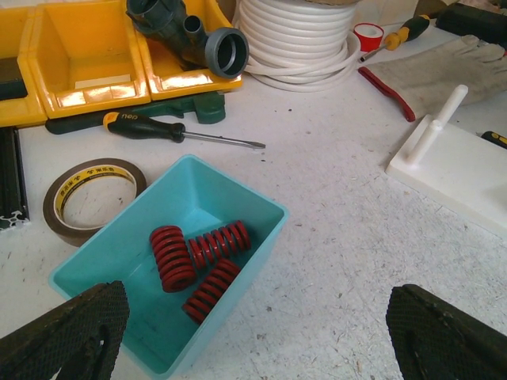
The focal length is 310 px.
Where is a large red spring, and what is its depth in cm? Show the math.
Pixel: (227, 241)
Endpoints: (192, 255), (247, 234)
Apparent size = sqrt((247 - 192)^2 + (255 - 234)^2) = 59 px
Actual size ≈ 5.1 cm
Distance = focal length * actual size / apparent size = 310 * 5.1 / 59 = 26.8 cm
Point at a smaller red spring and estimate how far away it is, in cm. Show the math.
Pixel: (198, 306)
Endpoints: (190, 317), (231, 262)
Apparent size = sqrt((231 - 190)^2 + (317 - 262)^2) = 69 px
Actual size ≈ 5.3 cm
Distance = focal length * actual size / apparent size = 310 * 5.3 / 69 = 23.8 cm
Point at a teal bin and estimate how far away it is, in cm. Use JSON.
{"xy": [194, 197], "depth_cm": 30.7}
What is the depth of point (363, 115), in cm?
42.1
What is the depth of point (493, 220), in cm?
32.8
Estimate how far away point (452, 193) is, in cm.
33.7
